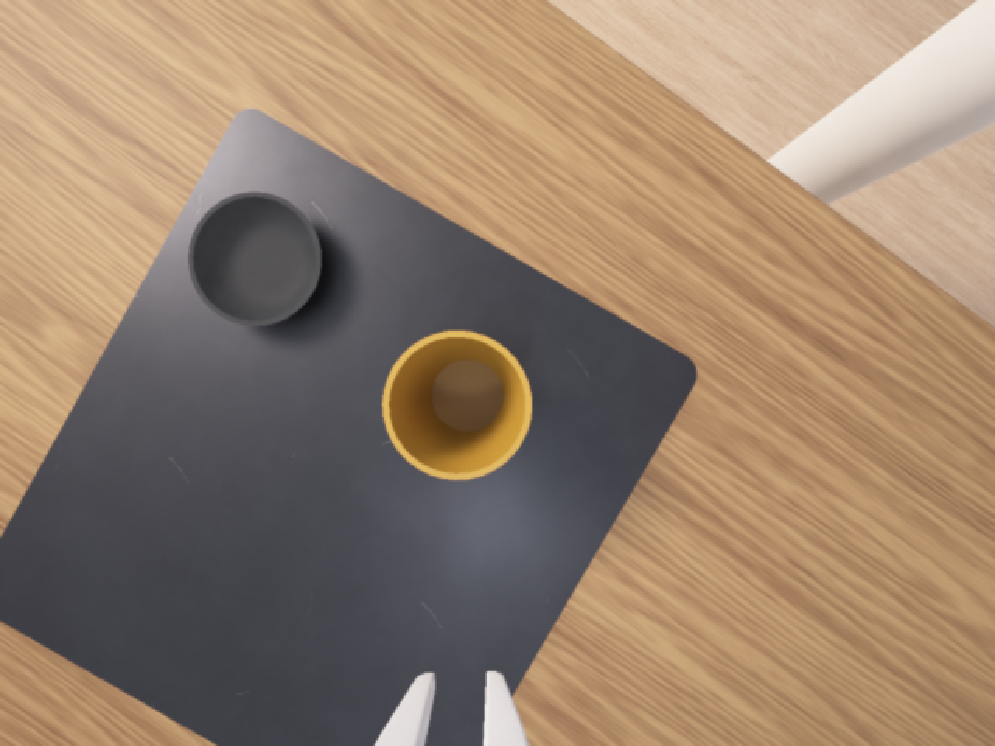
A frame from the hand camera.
Question: What advance is still needed to bring the fingertips level with the cup?
(A) 253 mm
(B) 525 mm
(C) 176 mm
(D) 365 mm
Answer: A

Question: What advance is still needed to bring the fingertips level with the bowl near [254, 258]?
(A) 85 mm
(B) 49 mm
(C) 256 mm
(D) 148 mm
Answer: C

Question: How far apart sideways are the gripper tips and the bowl, and in what direction?
(A) left: 147 mm
(B) right: 147 mm
Answer: A

Question: My fingers vs the cup: how far apart, left to right? Use millimeters.
Answer: left: 19 mm

Question: Is point [25, 614] leftwards compared to the claw?
(A) No
(B) Yes
Answer: B

Question: To line the hand up with point [450, 453], how far left or right, and how far up or down? Use millimeters.
Answer: left: 20 mm / up: 9 mm

Question: Please report the distance between the fingertips and point [462, 390].
(A) 257 mm
(B) 522 mm
Answer: A

